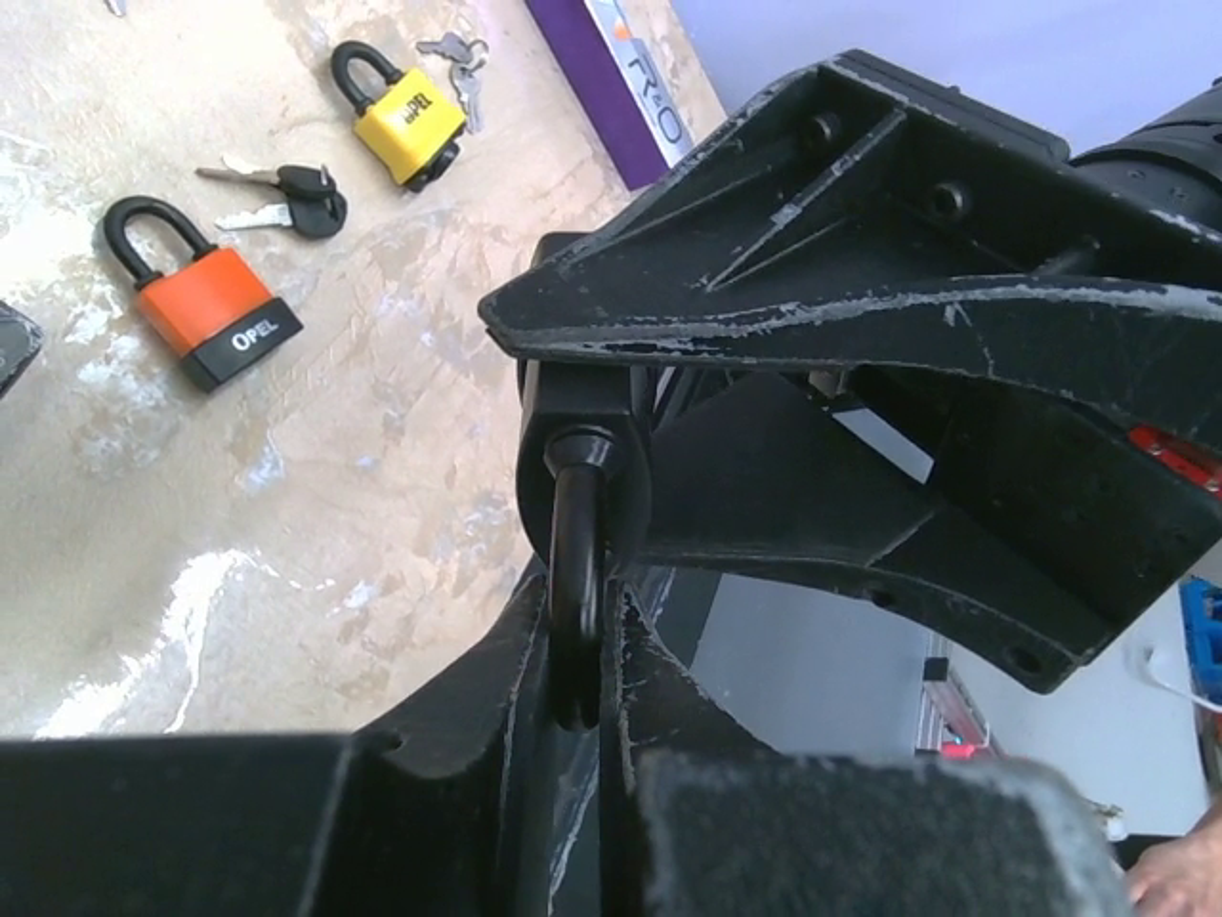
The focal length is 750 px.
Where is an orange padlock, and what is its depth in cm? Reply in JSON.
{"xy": [214, 310], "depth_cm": 27.6}
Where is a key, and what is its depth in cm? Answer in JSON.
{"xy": [312, 218], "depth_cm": 32.8}
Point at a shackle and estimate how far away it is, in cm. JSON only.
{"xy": [125, 209], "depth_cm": 26.8}
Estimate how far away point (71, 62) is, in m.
0.272
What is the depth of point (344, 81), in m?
0.350
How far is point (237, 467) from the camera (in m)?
0.296
